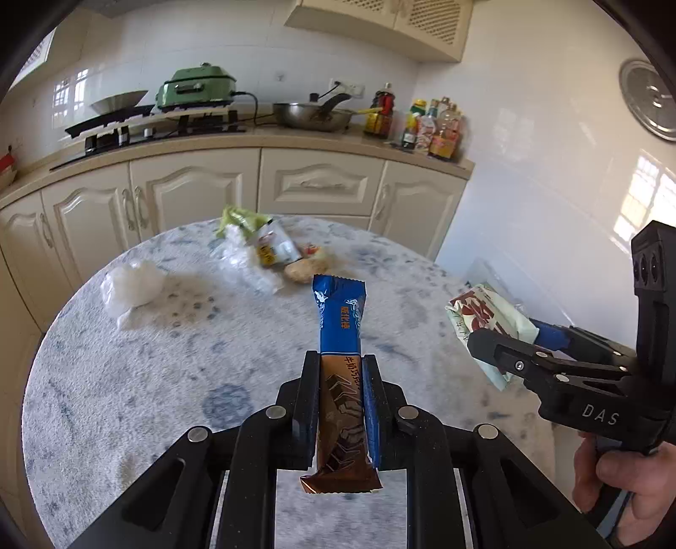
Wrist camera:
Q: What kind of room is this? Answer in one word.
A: Kitchen
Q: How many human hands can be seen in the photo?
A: One human hand can be seen, at the right edge.
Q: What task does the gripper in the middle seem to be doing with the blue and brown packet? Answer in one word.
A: Grasping
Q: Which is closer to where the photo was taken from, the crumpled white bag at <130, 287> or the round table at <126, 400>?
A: the round table
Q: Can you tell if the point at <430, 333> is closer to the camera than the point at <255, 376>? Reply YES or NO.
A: NO
